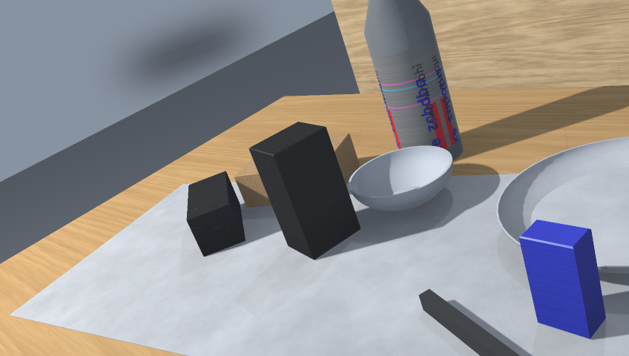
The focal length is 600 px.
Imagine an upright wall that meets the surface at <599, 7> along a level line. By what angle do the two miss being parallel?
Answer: 0 degrees
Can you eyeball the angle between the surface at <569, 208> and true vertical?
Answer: 90 degrees
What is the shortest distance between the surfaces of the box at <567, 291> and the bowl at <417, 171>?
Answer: 15.1cm
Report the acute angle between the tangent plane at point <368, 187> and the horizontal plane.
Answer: 46 degrees
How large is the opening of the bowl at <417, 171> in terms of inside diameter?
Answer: 9.0cm
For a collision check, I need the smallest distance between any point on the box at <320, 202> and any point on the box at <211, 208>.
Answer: 5.7cm
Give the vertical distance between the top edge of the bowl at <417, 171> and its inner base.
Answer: 2.9cm
